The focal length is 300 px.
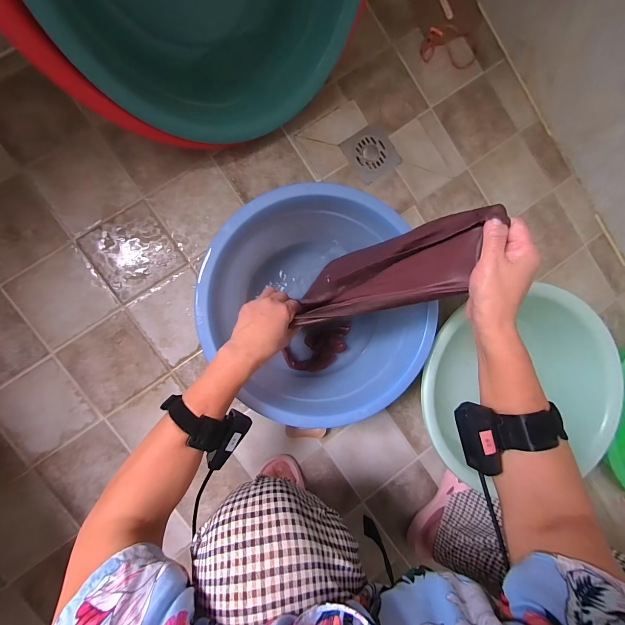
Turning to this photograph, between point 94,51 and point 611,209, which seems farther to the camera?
point 611,209

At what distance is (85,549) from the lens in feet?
0.91

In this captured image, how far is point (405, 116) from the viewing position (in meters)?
0.62

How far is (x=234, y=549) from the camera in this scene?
0.797 feet

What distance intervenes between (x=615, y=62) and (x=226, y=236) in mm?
744

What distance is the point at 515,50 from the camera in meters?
0.63

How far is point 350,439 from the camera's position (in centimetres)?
61.4

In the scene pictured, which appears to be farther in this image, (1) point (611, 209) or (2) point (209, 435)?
(1) point (611, 209)

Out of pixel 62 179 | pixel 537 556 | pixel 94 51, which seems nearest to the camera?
pixel 537 556

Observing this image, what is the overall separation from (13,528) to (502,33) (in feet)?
4.52

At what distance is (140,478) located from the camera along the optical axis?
299 mm

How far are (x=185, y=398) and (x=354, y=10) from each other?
0.66 m

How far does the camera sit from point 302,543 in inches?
9.84

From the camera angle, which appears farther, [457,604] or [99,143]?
[99,143]

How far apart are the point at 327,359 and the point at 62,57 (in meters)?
0.57

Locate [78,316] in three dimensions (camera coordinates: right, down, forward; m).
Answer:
(-0.432, 0.007, 0.552)

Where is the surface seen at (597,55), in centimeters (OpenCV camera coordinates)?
(51.6, -46.6, 54.0)

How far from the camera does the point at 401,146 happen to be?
0.63 m

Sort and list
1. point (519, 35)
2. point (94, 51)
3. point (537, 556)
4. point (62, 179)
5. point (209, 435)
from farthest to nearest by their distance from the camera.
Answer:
point (519, 35) → point (62, 179) → point (94, 51) → point (209, 435) → point (537, 556)

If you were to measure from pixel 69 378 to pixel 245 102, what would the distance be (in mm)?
591

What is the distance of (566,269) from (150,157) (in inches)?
35.87

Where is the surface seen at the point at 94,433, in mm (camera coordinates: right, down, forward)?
(-410, 228, 561)

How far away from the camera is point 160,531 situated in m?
0.32
